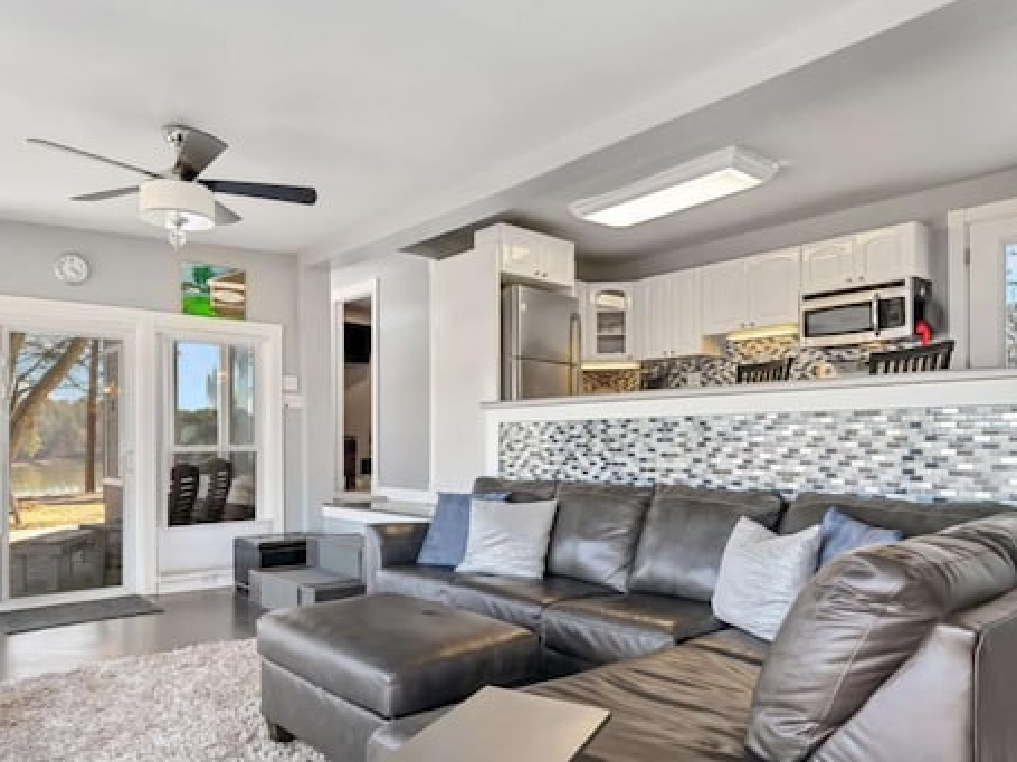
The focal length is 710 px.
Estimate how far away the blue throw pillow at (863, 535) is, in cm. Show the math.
Edge pixels: (816, 562), (902, 533)
Actual span ~ 32.0 cm
Span in the image = sqrt((902 - 816)**2 + (562 - 533)**2) = 91 px
Depth = focal length * actual span / span in the image = 710 * 32.0 / 91 = 249.7 cm
